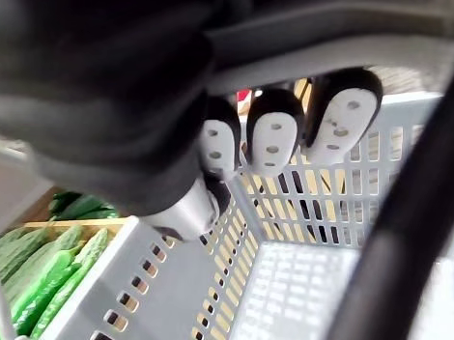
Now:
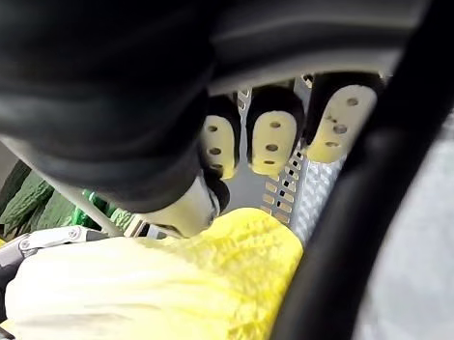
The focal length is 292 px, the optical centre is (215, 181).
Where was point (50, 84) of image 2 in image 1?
on the gripper
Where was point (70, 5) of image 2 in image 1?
on the gripper
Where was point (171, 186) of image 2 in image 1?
on the gripper
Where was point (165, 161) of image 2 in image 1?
on the gripper
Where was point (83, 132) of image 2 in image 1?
on the gripper
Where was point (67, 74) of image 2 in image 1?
on the gripper
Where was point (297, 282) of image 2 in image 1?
on the gripper
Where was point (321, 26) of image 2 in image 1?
on the gripper
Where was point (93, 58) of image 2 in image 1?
on the gripper
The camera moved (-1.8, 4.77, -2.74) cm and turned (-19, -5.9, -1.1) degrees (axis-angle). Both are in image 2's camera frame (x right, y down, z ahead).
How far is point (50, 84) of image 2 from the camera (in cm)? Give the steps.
Match in image 1: it moves with the camera, so can't triangulate
Depth ≈ 5.2 cm
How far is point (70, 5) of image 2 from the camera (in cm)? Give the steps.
Match in image 1: it moves with the camera, so can't triangulate
Depth ≈ 4.4 cm
